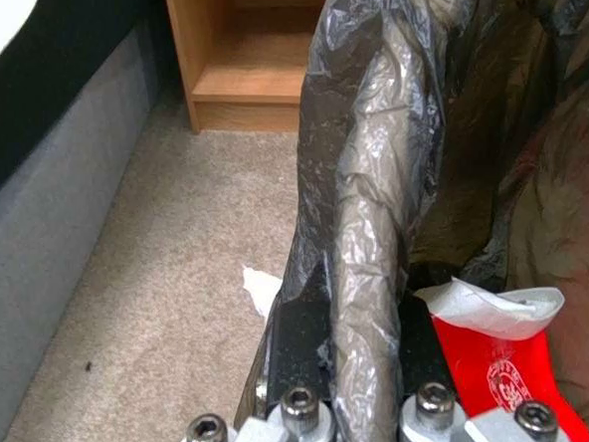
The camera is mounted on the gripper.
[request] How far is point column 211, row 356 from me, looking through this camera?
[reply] 689 mm
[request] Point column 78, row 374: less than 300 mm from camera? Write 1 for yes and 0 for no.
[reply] 0
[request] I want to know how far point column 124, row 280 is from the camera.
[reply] 791 mm
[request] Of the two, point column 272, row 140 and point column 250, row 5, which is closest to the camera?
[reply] point column 272, row 140
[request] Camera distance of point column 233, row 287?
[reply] 761 mm
